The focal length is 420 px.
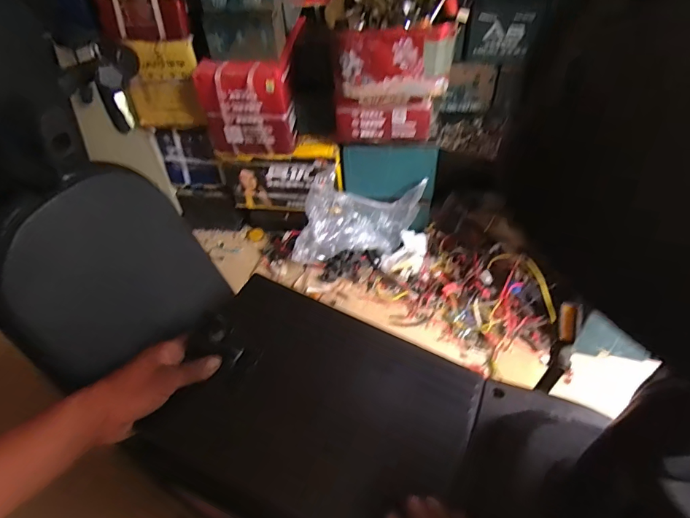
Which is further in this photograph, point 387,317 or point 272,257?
point 272,257

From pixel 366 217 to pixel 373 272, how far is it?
0.14m

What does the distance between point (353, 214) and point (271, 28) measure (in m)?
0.46

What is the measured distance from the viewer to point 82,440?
1.298 ft

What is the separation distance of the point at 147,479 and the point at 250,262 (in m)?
0.60

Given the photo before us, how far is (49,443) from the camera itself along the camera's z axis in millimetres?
373

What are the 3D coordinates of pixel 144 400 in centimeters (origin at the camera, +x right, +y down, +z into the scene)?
(-20.9, 14.7, 44.0)

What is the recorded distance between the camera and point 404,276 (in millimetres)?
1089

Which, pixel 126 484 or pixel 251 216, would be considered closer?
pixel 126 484

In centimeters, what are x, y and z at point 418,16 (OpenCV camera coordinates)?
(15.1, -49.9, 87.1)

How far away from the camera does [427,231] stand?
113.1cm

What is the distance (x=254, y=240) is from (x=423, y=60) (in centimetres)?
68.4

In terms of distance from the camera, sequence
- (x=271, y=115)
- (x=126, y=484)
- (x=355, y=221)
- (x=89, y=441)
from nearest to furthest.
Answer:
1. (x=89, y=441)
2. (x=126, y=484)
3. (x=271, y=115)
4. (x=355, y=221)

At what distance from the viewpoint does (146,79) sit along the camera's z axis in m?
0.98

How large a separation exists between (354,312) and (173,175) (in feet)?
2.19

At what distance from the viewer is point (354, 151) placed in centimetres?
105.6

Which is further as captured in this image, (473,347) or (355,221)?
(355,221)

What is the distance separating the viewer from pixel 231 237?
1.25 metres

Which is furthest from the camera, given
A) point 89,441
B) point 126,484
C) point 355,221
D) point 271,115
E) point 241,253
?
point 241,253

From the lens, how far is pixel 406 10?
0.89 m

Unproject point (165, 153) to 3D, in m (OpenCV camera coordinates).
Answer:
(-0.487, -0.286, 1.149)

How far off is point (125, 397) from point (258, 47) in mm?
769

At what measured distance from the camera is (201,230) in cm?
127.4
